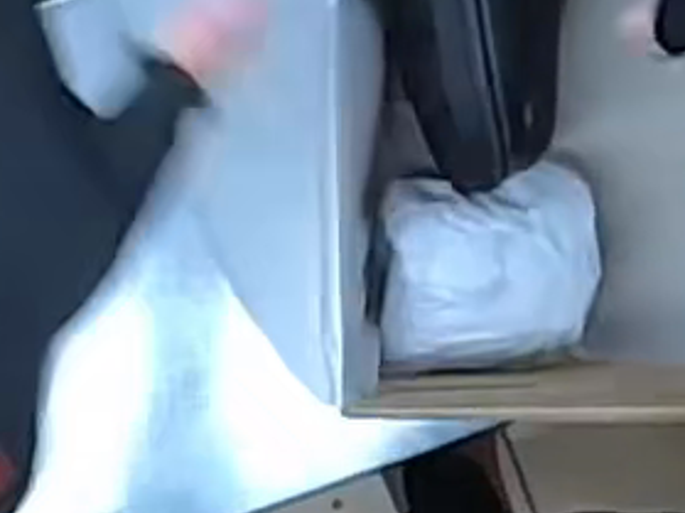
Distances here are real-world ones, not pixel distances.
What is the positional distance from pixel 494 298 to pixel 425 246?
0.031 meters

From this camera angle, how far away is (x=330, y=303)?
0.468 meters

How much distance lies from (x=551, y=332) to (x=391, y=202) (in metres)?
0.074

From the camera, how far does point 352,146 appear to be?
0.483 metres

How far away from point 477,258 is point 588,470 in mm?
929

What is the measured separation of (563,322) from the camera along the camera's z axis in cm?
52.3

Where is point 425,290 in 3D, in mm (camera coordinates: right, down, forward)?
(29, 12, 502)

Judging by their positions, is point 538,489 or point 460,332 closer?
point 460,332

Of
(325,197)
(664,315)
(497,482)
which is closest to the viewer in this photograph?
(325,197)

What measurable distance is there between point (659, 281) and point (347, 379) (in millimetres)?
169

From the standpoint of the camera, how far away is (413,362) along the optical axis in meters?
0.520

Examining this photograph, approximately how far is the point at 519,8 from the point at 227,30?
16.2cm

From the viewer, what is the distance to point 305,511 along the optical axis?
1.345 meters

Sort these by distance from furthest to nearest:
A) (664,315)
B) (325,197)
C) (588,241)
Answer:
(664,315), (588,241), (325,197)

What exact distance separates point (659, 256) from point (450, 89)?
0.137 meters

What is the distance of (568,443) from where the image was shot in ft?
4.561

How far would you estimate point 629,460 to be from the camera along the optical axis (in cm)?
139.5

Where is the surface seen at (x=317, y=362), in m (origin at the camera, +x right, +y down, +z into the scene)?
(-0.008, 0.034, 0.474)

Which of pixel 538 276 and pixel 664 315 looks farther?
pixel 664 315

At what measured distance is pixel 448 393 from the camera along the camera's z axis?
48.6cm

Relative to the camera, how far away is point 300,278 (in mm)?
489

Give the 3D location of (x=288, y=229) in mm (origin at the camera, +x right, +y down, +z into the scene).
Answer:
(-19, -9, 499)

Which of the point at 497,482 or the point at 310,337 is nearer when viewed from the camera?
the point at 310,337
